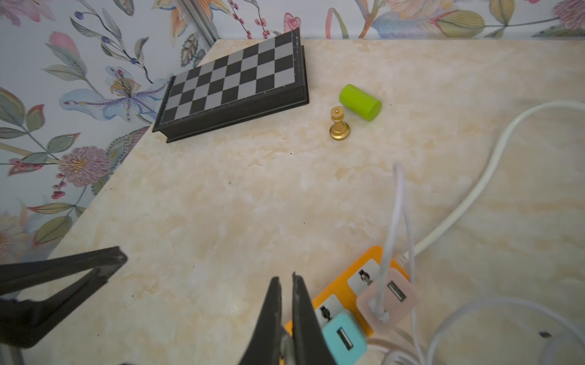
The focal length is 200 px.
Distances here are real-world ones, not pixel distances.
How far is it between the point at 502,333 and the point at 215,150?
1.351ft

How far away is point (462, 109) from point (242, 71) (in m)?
0.357

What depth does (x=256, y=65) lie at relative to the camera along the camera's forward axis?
15.34 inches

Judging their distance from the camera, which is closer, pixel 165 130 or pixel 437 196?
pixel 437 196

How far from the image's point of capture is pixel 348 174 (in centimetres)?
27.7

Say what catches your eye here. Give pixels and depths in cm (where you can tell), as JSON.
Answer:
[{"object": "pink adapter", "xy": [388, 300], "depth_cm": 14.5}, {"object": "thin cable", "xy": [392, 221]}]

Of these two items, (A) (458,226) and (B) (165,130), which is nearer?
(A) (458,226)

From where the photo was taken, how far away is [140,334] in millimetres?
274

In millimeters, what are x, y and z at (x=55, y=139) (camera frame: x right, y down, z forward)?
(-471, -67, 416)

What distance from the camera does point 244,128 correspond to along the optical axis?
0.380 meters

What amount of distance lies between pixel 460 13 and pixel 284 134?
1.052ft

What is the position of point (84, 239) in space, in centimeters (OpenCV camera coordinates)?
(-38.7, 11.6, 39.3)

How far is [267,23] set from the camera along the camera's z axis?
485 mm

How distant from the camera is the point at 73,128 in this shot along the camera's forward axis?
0.434 metres

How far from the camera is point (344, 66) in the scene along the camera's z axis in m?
0.368

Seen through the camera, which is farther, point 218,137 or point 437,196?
point 218,137

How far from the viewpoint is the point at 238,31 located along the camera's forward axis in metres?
0.550

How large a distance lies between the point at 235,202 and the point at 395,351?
0.247 metres
